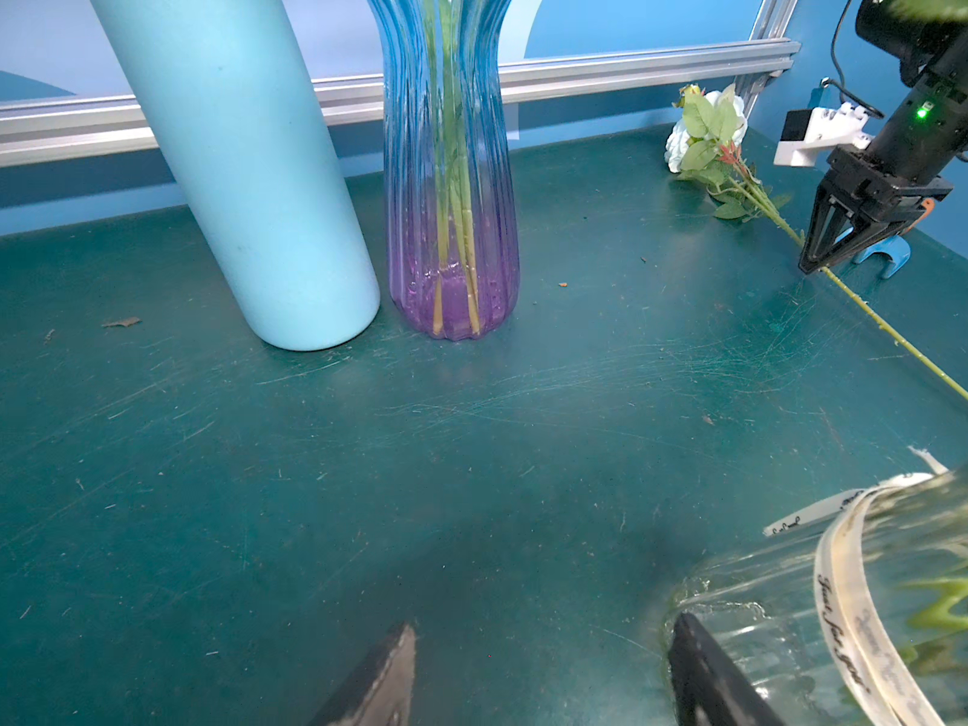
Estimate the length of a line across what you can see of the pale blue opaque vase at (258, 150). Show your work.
Actual size ≈ 8.0 cm
Endpoints: (181, 188), (323, 120)
Apparent size = sqrt((323 - 181)^2 + (188 - 120)^2) = 157 px
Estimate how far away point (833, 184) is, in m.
0.357
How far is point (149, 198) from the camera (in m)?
0.380
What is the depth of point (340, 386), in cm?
28.6
